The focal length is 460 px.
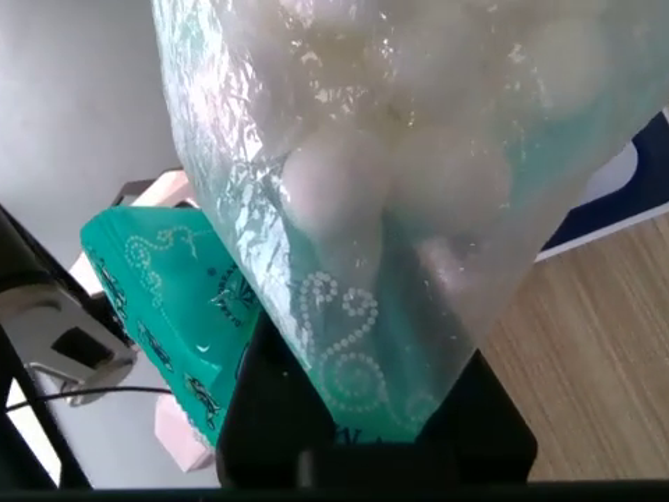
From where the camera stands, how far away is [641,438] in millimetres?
244

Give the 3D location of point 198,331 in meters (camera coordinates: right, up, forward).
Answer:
(-0.029, -0.017, 0.096)

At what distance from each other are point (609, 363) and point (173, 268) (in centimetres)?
23.7

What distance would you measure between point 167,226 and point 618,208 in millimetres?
163

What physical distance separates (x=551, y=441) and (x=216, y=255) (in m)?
0.24

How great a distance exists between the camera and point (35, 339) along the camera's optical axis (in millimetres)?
461

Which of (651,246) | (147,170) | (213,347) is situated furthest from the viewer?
(147,170)

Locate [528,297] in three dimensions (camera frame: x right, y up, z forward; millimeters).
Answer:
(104, -25, 255)

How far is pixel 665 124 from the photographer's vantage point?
173 millimetres

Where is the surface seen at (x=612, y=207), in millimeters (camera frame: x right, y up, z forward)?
(103, 16, 178)

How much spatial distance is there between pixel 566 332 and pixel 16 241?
480mm

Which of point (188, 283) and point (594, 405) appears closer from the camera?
point (188, 283)

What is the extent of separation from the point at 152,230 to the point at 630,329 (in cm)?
24.1

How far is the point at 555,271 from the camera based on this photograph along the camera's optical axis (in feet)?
0.82

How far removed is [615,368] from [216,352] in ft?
0.75

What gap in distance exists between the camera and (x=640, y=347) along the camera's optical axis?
0.24m

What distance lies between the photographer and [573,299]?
0.25m

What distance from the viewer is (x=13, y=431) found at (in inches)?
10.60

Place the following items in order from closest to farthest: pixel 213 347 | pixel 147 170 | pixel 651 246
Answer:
pixel 213 347, pixel 651 246, pixel 147 170

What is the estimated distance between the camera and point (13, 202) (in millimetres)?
1357

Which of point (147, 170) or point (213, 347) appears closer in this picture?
point (213, 347)

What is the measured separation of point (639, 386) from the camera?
242 millimetres
